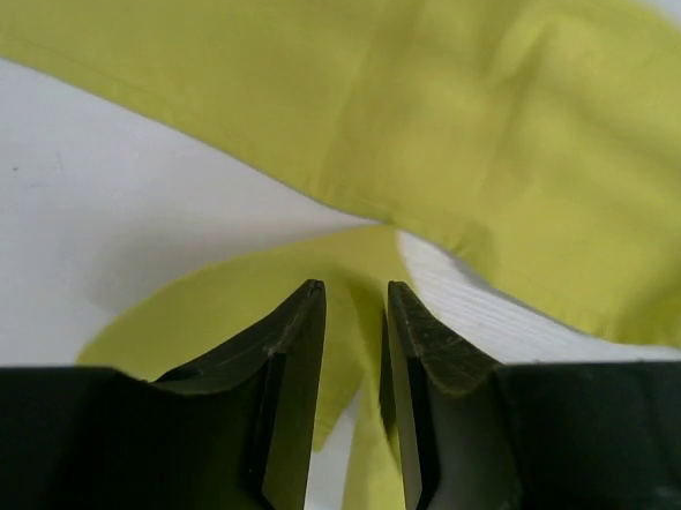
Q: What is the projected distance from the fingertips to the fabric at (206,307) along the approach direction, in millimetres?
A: Estimated 81 millimetres.
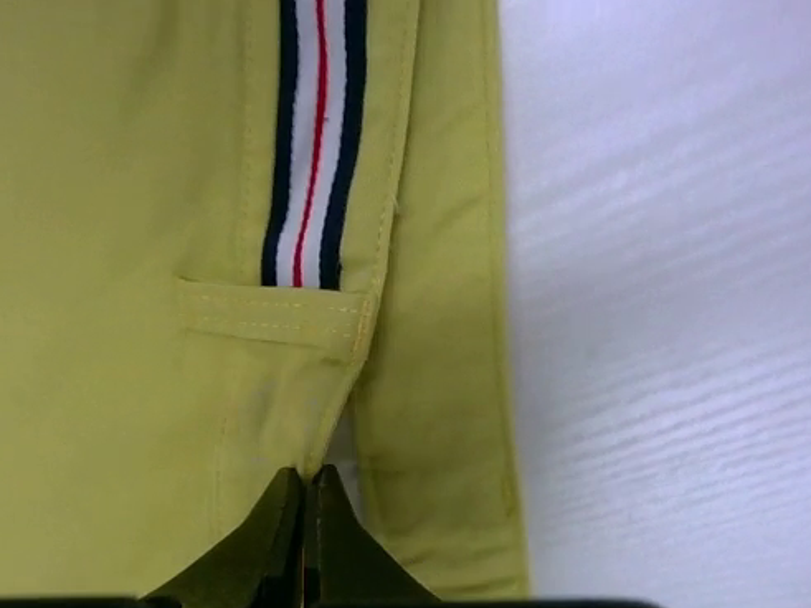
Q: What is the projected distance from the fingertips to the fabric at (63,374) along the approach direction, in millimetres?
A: Estimated 38 millimetres.
